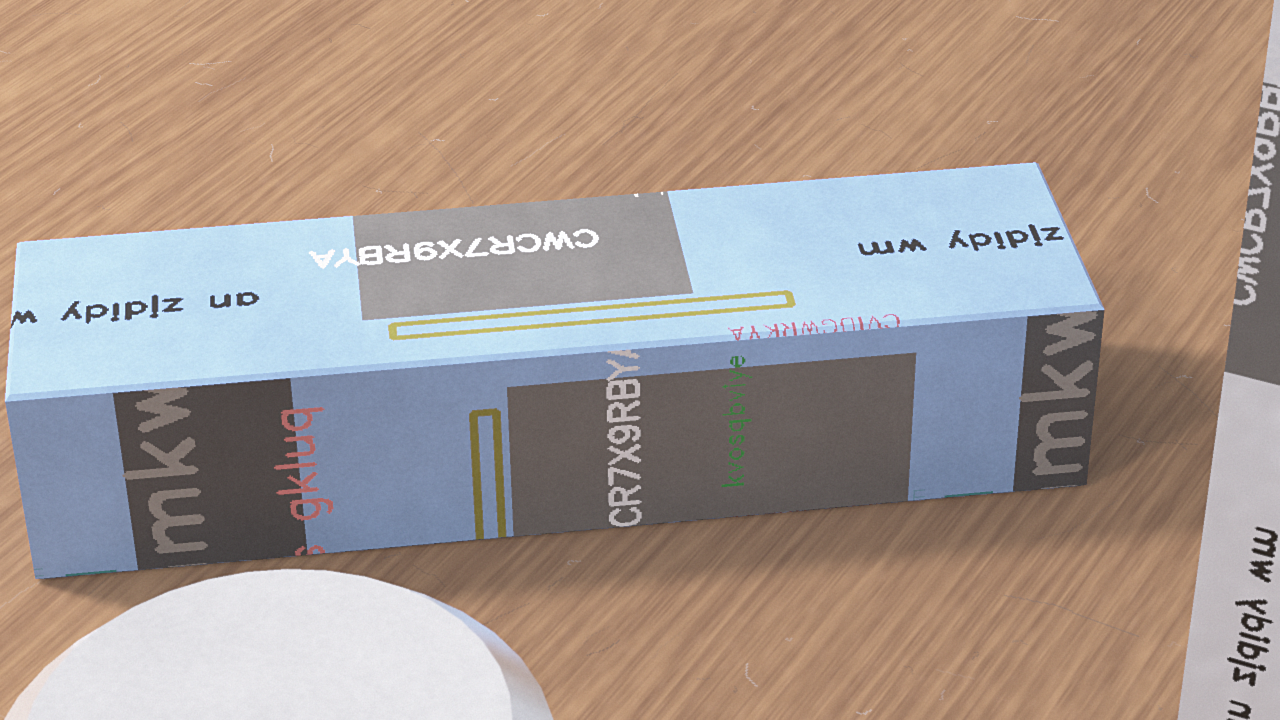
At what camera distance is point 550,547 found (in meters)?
0.50

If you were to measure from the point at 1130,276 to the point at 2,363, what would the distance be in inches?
8.47

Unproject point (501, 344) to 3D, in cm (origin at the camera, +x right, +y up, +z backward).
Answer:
(-2.3, 0.3, -48.1)

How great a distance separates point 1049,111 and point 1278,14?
10.26 inches

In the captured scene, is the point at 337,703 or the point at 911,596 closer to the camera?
the point at 337,703

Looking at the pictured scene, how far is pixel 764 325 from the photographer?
484mm

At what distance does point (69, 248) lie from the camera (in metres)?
0.51

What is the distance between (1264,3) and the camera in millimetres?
651

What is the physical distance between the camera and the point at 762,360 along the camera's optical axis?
0.48 meters

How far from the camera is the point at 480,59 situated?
2.079ft

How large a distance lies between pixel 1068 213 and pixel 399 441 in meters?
0.16

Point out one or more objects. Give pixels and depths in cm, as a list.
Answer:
- box [546,367]: 48.0 cm

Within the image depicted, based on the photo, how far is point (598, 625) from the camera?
1.584 feet

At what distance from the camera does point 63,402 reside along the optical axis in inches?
18.58

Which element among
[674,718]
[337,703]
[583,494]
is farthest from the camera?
[583,494]

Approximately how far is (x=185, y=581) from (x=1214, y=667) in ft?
0.58

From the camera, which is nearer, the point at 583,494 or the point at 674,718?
the point at 674,718

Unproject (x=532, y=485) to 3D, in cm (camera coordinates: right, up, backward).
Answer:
(-1.8, -2.1, -49.4)
